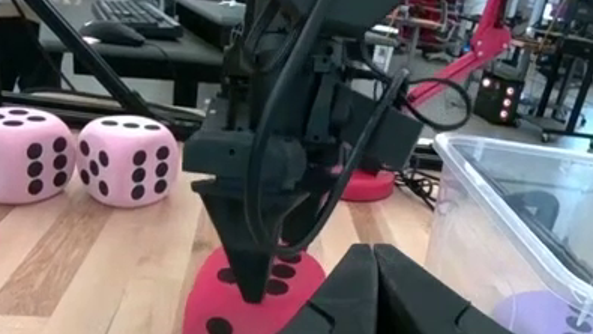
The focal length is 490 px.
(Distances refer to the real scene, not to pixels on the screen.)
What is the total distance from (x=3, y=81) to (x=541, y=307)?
879 mm

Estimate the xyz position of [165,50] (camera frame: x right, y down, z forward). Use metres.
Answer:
(-0.266, -0.239, 1.033)

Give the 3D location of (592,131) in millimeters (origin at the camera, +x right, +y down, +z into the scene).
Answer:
(2899, -346, 4613)

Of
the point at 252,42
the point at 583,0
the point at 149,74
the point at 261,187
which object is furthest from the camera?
the point at 583,0

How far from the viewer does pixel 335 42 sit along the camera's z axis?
0.291m

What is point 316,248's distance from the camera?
509 millimetres

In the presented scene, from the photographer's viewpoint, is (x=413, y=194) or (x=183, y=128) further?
(x=183, y=128)

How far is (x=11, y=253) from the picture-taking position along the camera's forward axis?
1.418 ft

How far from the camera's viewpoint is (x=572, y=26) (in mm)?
4047

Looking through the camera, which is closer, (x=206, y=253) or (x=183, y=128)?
(x=206, y=253)

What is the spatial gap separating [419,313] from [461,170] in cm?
28.5

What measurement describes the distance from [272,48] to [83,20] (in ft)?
3.225

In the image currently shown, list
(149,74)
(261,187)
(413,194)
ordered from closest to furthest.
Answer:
(261,187) < (413,194) < (149,74)

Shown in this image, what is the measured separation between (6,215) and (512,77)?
4665mm

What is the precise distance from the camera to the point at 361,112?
0.970ft

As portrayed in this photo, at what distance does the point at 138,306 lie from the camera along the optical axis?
1.285 ft

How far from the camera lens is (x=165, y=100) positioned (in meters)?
1.060

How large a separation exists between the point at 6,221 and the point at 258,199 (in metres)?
0.348

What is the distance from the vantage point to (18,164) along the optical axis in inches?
19.06

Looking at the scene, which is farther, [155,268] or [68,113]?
[68,113]

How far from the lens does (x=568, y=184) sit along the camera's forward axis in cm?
42.1

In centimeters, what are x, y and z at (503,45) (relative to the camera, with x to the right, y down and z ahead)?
(27.2, -15.8, 62.8)

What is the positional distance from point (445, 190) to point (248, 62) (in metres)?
0.195
